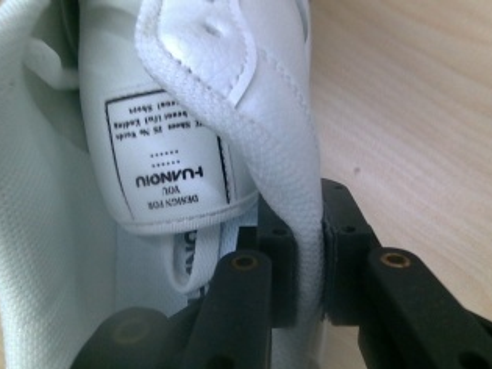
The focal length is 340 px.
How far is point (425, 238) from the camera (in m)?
0.17
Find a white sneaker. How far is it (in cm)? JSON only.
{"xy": [242, 82], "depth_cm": 8.7}
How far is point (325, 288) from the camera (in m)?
0.09
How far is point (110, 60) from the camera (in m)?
0.12
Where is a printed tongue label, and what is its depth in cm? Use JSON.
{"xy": [171, 158], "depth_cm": 11.7}
